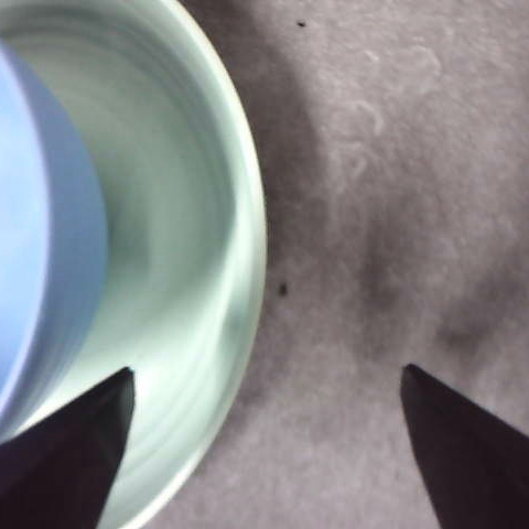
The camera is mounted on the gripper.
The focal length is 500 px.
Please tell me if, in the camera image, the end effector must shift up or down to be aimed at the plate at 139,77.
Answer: up
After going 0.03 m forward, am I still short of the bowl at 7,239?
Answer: yes
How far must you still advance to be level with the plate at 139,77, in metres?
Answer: 0.076
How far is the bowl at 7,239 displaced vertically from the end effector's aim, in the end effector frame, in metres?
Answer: 0.018 up
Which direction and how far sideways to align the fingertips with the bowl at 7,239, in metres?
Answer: 0.089 left
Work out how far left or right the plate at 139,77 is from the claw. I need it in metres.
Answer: 0.044 left
